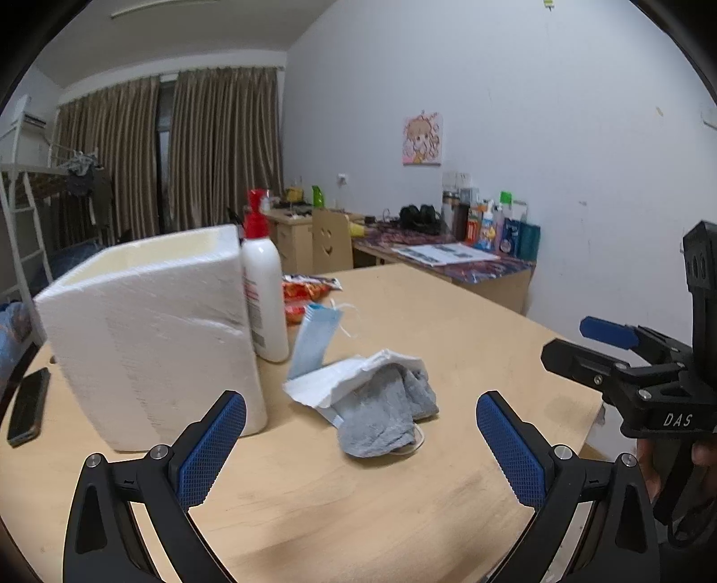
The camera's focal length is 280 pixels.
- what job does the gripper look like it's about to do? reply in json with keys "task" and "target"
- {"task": "probably picking up or tidying items", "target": "crumpled gray cloth and face mask"}
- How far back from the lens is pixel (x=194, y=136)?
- 241.6 centimeters
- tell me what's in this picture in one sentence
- a black gripper with blue pads reaches toward a crumpled gray cloth and a face mask, with a white foam box, a white pump bottle with a red top and a phone nearby, and a cluttered desk and curtains behind.
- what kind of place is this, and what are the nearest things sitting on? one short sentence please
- it looks like a dorm-style room, with the nearest things on a light wooden table.
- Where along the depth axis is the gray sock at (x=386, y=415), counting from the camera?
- 20.8 centimeters
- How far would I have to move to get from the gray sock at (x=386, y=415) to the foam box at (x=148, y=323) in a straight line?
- 18.8 centimeters
